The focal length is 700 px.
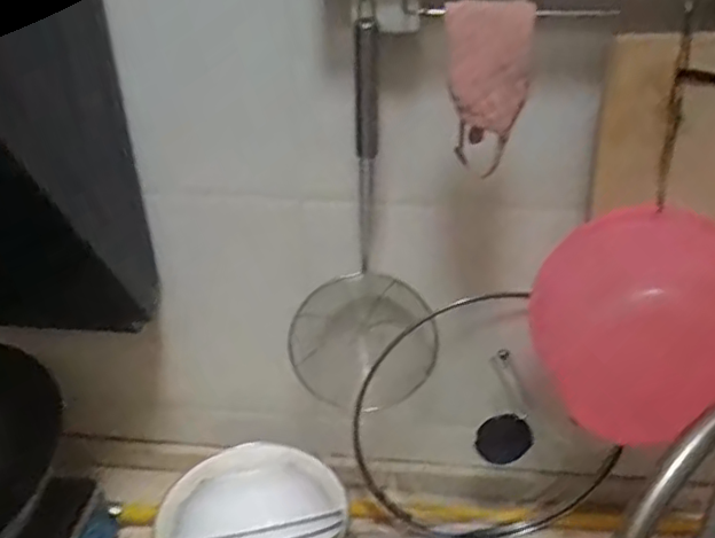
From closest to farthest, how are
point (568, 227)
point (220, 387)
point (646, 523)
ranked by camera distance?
point (646, 523) → point (568, 227) → point (220, 387)

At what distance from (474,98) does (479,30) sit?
4.8cm

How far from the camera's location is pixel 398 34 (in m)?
0.60

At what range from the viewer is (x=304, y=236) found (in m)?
0.72

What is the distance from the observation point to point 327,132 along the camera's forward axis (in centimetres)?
64.9

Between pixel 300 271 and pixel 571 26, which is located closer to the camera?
pixel 571 26

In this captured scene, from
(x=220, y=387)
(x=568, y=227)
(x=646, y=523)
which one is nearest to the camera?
(x=646, y=523)

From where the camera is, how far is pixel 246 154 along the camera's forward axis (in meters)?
0.70

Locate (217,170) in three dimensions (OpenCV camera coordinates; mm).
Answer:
(-145, -102, 722)

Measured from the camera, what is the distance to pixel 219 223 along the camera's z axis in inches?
29.49

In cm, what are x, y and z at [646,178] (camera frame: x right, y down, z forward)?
(24.9, -7.8, 59.2)

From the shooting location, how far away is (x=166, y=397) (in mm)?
885

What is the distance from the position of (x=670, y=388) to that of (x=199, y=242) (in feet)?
1.61

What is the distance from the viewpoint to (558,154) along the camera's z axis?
2.057ft

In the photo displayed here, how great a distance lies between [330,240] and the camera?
0.71m

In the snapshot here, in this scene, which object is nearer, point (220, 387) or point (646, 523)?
point (646, 523)

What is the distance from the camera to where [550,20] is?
56.2cm

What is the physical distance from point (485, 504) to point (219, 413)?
14.14 inches

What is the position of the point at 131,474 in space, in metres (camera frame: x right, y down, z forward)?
(-0.301, 0.272, 0.936)

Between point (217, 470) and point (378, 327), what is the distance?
9.24 inches

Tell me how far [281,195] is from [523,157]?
243 millimetres

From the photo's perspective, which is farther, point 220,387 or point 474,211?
point 220,387

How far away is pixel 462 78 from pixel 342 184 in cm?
18.6
